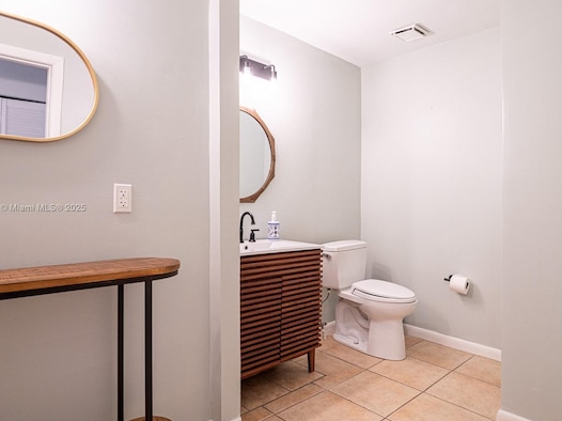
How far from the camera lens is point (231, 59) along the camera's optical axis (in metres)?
1.88

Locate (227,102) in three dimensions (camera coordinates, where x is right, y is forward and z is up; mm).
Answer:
(-265, 1868, 536)

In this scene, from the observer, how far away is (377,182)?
355 cm

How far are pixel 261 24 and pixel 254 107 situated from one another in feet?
2.08

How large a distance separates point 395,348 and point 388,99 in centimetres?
216

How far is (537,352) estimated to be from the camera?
1.83 meters

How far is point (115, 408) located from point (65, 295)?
1.77ft

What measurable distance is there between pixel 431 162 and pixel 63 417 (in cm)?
296

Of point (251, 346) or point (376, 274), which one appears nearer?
point (251, 346)

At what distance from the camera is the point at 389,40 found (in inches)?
121

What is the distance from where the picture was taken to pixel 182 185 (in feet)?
5.93

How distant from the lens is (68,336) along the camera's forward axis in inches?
58.8

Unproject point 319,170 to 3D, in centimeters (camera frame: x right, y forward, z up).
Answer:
(34, 328, 35)

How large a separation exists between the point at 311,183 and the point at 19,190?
220 cm

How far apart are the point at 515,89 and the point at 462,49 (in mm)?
1277

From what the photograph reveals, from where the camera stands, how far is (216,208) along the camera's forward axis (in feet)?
6.08

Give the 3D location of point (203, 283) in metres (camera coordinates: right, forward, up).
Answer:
(-0.38, 1.88, -0.36)

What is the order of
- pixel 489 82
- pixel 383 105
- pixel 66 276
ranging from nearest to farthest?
pixel 66 276
pixel 489 82
pixel 383 105

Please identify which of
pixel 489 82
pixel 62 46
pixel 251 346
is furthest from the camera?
pixel 489 82

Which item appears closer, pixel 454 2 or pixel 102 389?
pixel 102 389

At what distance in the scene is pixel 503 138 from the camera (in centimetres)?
196

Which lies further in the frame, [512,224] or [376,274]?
[376,274]

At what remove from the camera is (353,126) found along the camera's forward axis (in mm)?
3598
